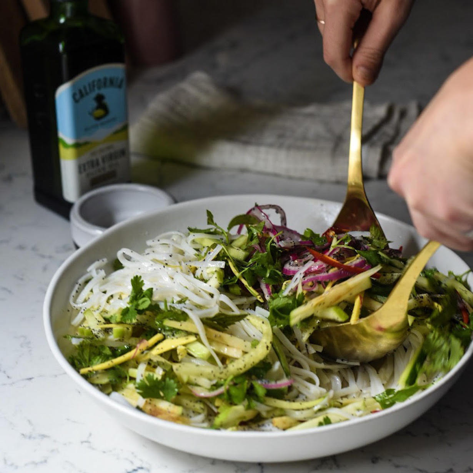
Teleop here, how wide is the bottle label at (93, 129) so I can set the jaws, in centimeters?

about 5.5 cm

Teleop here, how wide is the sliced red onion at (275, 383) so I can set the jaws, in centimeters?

about 0.4 cm

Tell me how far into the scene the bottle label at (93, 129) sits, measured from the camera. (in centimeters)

about 79.8 cm

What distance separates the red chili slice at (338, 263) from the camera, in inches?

about 23.7 in

